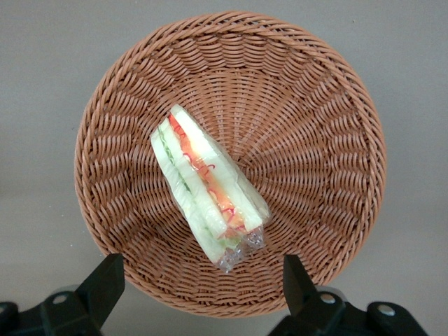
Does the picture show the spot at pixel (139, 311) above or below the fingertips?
below

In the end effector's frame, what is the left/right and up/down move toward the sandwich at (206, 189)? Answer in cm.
0.2cm left / 3.1cm up

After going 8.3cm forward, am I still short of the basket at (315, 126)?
yes

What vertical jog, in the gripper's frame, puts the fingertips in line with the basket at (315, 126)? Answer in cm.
7.9cm up

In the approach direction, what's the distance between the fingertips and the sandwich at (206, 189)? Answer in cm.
about 5.0cm

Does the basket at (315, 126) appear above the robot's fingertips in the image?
yes

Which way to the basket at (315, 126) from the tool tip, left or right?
right

